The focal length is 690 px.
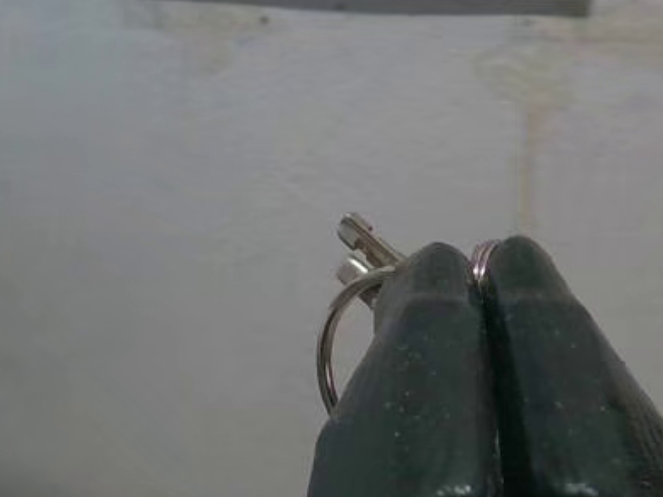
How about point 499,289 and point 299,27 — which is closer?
point 499,289

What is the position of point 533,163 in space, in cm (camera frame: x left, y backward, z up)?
(-12.9, -42.6, 5.4)

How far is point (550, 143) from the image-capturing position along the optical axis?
1.362ft

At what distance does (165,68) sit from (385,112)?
168 millimetres

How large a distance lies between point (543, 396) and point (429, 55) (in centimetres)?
38.5

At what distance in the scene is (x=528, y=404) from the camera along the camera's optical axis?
63mm

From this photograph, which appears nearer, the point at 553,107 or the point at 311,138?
the point at 553,107

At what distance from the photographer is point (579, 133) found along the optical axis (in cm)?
40.5

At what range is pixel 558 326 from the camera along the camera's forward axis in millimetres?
70

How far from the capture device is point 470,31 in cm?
40.4

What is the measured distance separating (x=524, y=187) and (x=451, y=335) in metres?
0.39

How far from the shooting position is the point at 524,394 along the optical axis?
6.4 cm

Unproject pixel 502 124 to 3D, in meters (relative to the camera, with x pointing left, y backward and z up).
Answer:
(-0.108, -0.422, 0.078)

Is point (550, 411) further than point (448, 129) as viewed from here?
No

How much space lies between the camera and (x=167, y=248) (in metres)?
0.58

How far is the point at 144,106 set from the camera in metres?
0.53

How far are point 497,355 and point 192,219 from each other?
0.51 m
